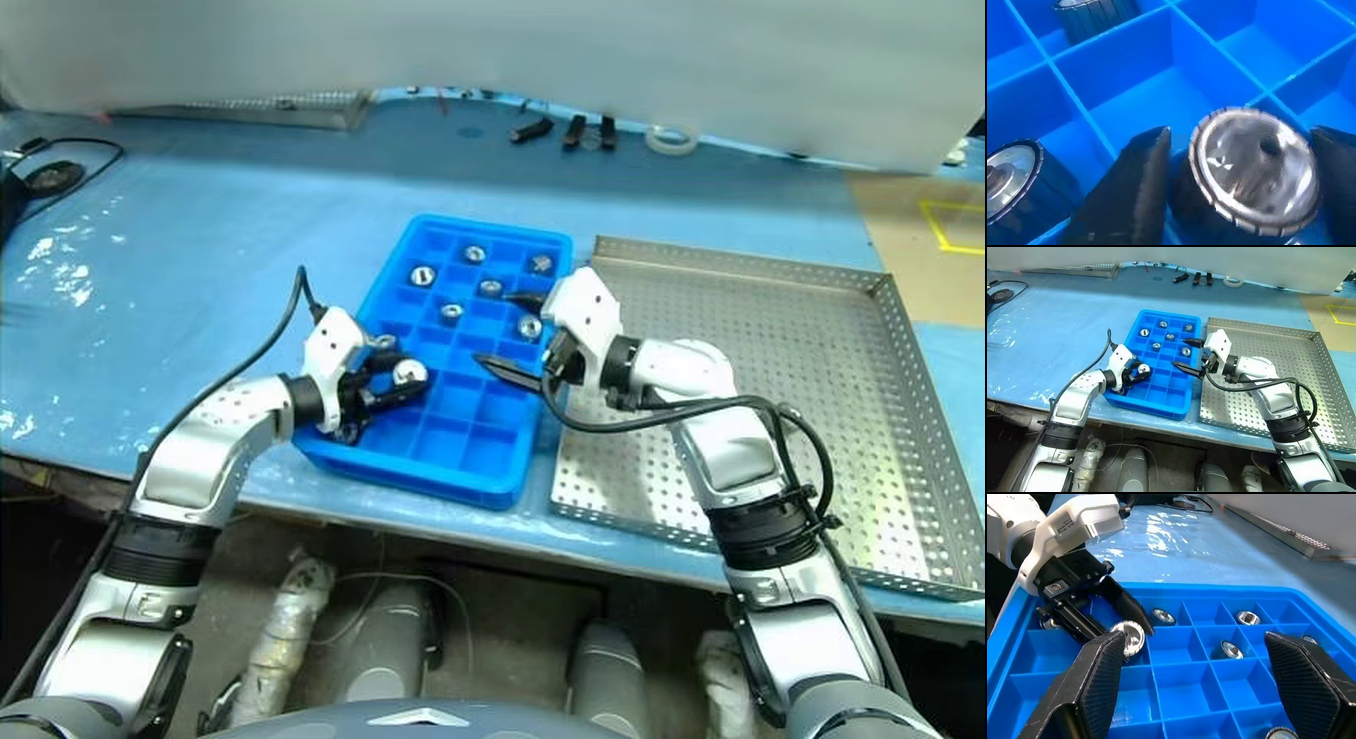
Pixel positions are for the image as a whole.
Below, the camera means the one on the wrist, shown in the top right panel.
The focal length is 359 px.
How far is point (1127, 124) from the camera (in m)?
0.153
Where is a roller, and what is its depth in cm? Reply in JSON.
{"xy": [1251, 173], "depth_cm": 9.1}
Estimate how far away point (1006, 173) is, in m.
0.112
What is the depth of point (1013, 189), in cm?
10.7
